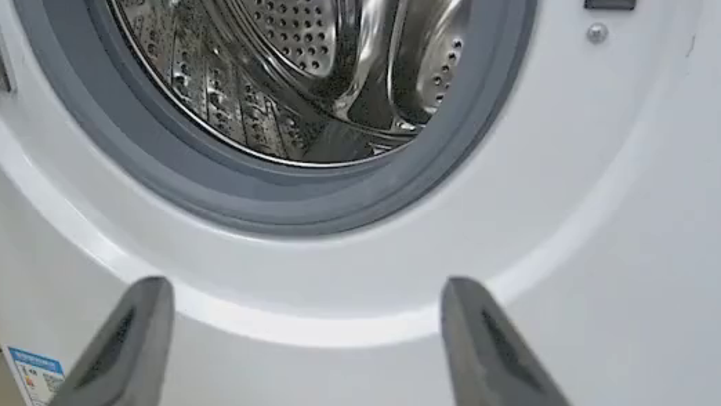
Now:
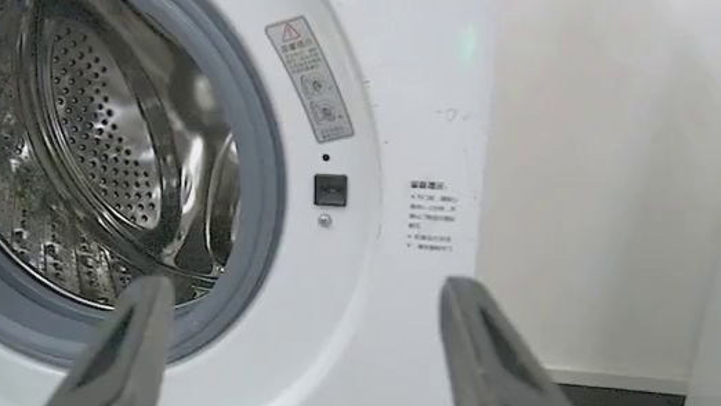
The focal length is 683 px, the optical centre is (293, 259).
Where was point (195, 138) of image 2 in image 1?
out of view
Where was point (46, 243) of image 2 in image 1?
[208, 91]
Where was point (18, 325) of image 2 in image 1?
[180, 177]
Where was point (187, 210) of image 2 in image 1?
[364, 56]
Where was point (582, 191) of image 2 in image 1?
out of view
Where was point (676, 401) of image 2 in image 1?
out of view
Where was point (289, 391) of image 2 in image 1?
[513, 271]
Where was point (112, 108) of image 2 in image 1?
out of view
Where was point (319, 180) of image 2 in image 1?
out of view
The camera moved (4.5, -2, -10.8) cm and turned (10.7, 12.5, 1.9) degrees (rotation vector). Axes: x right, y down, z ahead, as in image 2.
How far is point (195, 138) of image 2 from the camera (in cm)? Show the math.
Match in image 1: out of view, so can't triangulate
Depth ≈ 85.9 cm
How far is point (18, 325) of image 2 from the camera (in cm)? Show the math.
Match in image 1: (180, 177)
Lens distortion: small
With the camera's turn undone = (180, 177) rotated by (-10.7, -12.5, -1.9) degrees = (18, 311)
Shift in y = 311 − 325 = -14 px
Pixels from centre = 311 − 259 = 52 px
Depth = (focal length × move down − pixels from centre × move ahead) / shift = (683 × (-2) − 52 × (-10.8)) / (-14) = (-1366 − (-561.6)) / (-14) = -804.4 / (-14) = 57.5 cm
